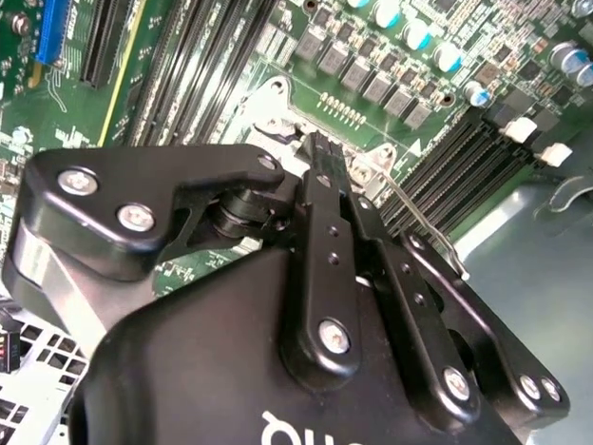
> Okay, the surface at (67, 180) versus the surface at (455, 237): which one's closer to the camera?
the surface at (67, 180)
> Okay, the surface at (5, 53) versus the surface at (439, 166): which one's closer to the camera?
the surface at (5, 53)
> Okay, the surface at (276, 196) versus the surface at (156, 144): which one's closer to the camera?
the surface at (276, 196)
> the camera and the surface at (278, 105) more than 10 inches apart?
no
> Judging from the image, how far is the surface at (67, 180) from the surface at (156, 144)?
4.2 inches
